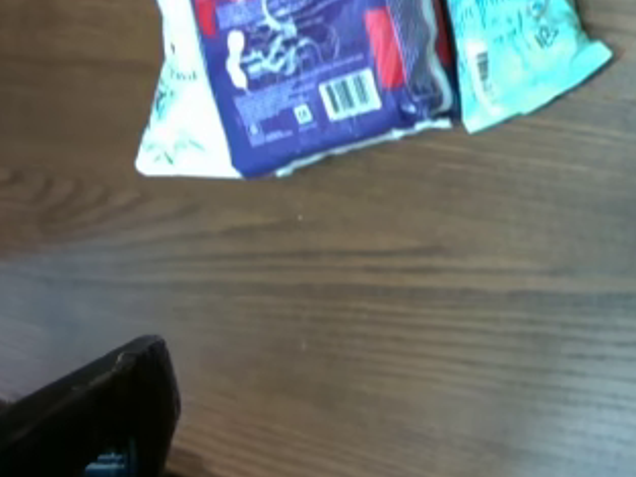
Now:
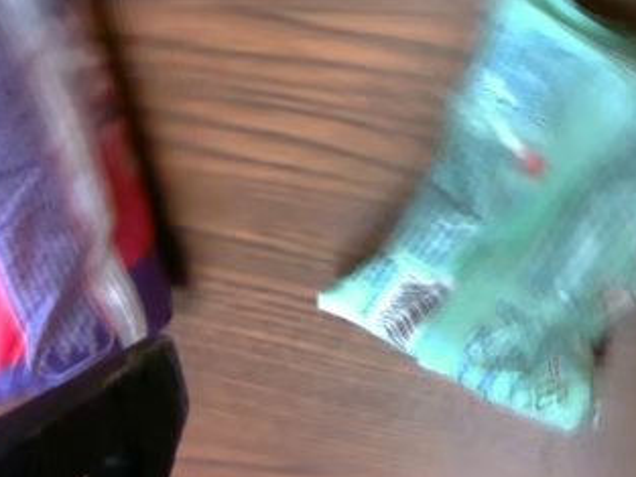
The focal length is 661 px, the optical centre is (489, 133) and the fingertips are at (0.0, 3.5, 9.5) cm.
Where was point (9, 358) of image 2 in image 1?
[396, 80]
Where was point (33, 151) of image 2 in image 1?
out of view
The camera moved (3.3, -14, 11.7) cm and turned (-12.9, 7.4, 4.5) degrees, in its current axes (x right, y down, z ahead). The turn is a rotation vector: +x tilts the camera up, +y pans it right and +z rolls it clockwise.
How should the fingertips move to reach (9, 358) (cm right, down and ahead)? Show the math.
Same point in image 1: (396, 80)
Lens distortion: small
Without the rotation = (396, 80) rotated by (12.9, -7.4, -4.5) degrees = (290, -67)
Shift in y = -67 - 358 = -425 px
Pixels from centre = -67 - 133 = -200 px
Depth = (focal length × move down - pixels from centre × move ahead) / shift = (661 × (-14) - (-200) × 11.7) / (-425) = (-9254 - (-2340)) / (-425) = -6914 / (-425) = 16.3 cm
Right of the camera ≈ -12.0 cm
Down from the camera ≈ 5.6 cm
Offset = (right, down, depth) - fingertips = (-12.0, 5.6, 16.3) - (0.0, 3.5, 9.5) = (-12.0, 2.1, 6.8) cm
Between the fingers? no
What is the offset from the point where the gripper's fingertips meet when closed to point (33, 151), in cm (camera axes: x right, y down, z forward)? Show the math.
Same point in image 1: out of view, so can't triangulate
Estimated depth ≈ 16.5 cm
Right of the camera = (x - centre x) × depth / focal length = (33 - 489) × 16.5 / 661 = -11.4 cm
Down from the camera = (y - centre y) × depth / focal length = (151 - 133) × 16.5 / 661 = 0.4 cm
Offset = (right, down, depth) - fingertips = (-11.4, 0.4, 16.5) - (0.0, 3.5, 9.5) = (-11.4, -3.1, 7.0) cm
Between the fingers? no
